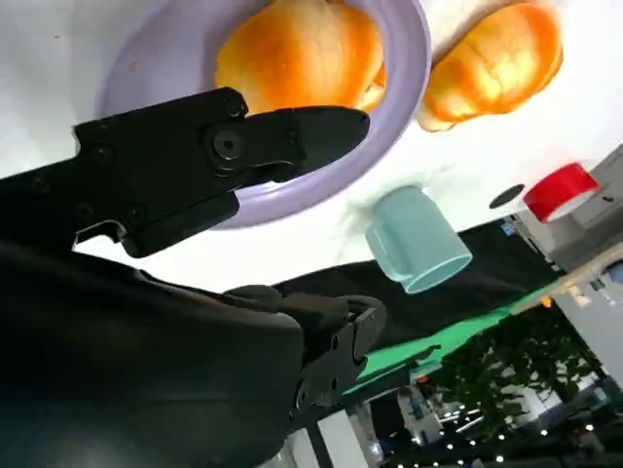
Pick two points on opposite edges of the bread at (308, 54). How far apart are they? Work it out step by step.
Physical size: about 8.2 cm
Edge pixels: (217, 57), (383, 53)
Size in the image = sqrt((383 - 217)^2 + (57 - 53)^2) = 166 px
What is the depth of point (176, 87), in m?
0.198
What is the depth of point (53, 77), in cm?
17.4
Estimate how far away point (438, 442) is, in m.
4.856
